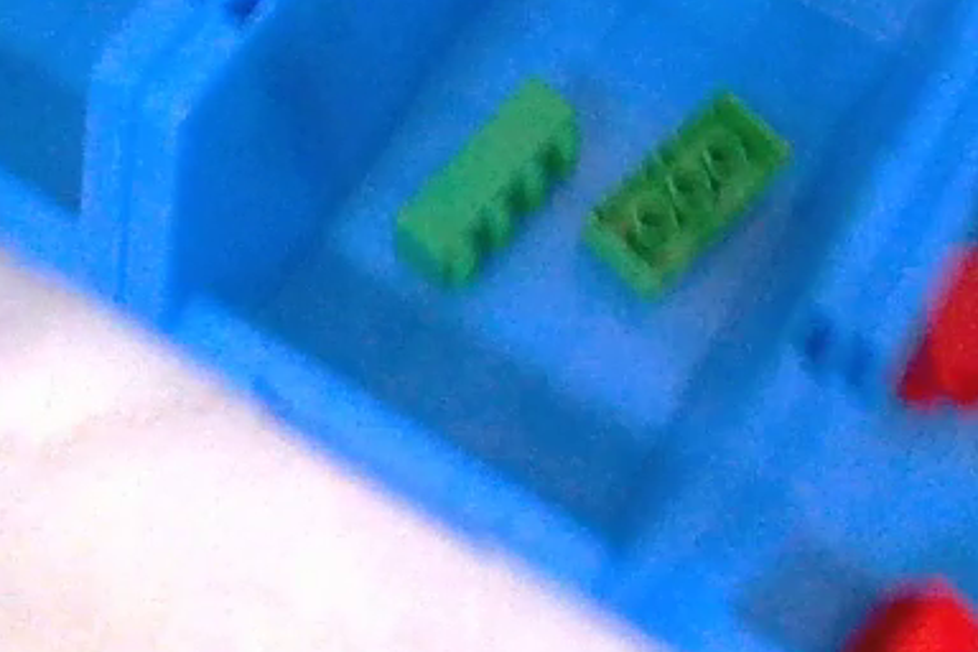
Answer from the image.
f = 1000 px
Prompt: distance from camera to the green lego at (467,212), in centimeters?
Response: 28.8

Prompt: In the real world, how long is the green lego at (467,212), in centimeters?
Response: 6.6

